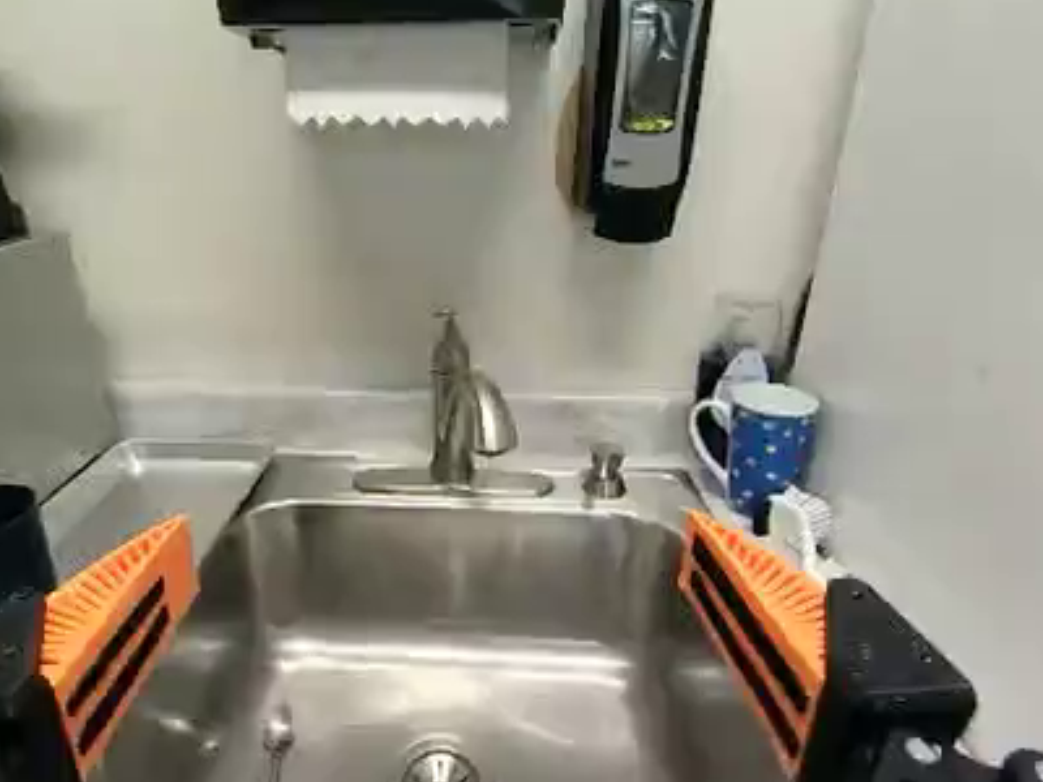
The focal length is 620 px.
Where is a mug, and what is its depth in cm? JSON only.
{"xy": [765, 415], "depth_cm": 67.9}
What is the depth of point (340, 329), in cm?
85.9
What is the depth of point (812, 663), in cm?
12.0
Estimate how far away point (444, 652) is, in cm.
80.0
